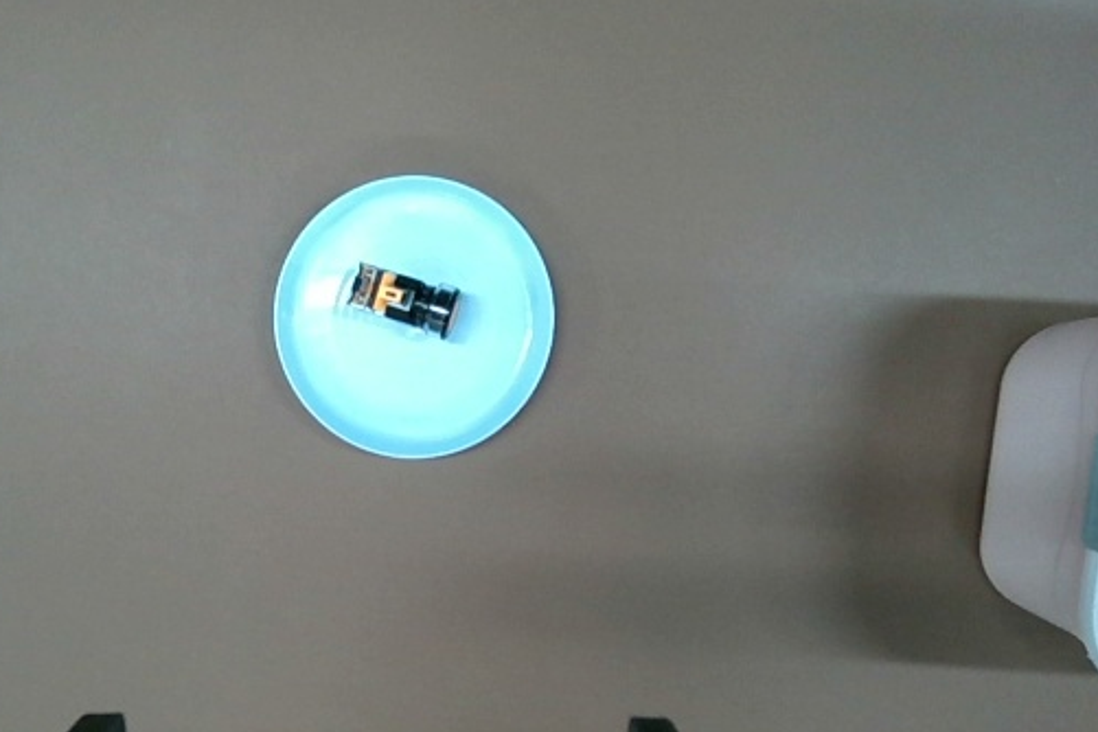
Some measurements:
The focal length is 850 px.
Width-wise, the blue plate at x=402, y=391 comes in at 18cm.
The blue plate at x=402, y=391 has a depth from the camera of 58cm.
